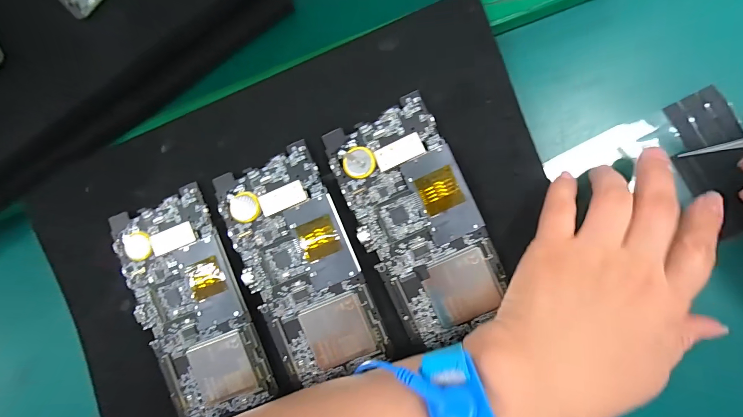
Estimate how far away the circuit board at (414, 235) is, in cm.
21.1
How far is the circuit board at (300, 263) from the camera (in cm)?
21.4
